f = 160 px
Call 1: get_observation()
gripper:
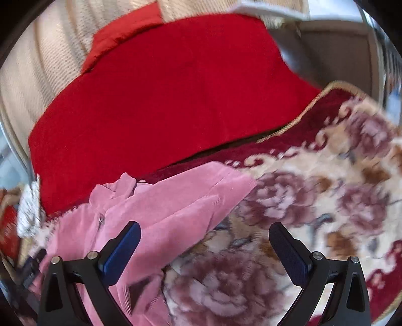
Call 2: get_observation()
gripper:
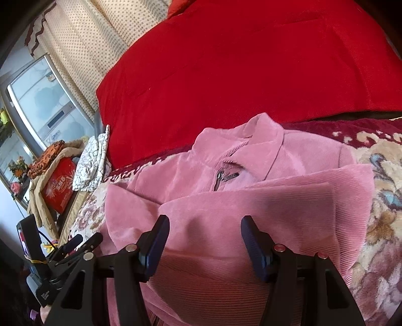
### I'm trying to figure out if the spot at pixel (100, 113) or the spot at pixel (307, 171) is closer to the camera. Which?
The spot at pixel (307, 171), it seems.

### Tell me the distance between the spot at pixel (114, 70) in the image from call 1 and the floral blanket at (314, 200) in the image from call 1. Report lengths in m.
It comes to 0.661m.

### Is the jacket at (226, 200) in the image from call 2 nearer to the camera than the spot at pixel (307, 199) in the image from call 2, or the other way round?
The spot at pixel (307, 199) in the image from call 2, I think.

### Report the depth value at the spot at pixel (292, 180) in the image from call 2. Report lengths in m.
It's 0.127m away.

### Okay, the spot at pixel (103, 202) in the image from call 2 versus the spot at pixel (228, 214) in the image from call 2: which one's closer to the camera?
Closer: the spot at pixel (228, 214) in the image from call 2

